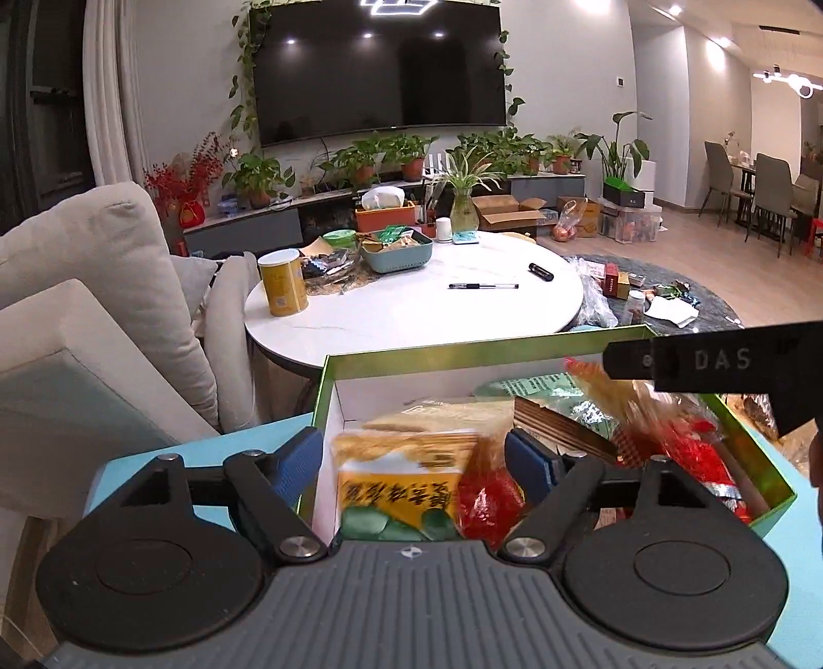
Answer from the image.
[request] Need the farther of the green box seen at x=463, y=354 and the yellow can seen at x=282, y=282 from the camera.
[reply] The yellow can.
